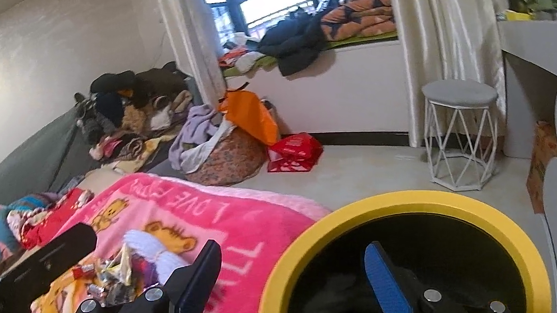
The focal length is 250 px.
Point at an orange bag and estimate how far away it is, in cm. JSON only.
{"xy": [242, 107], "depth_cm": 149.0}
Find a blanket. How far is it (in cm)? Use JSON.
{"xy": [367, 14], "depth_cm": 103.9}
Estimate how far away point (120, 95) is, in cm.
137.2
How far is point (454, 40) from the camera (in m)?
0.812
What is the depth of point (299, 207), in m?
0.369
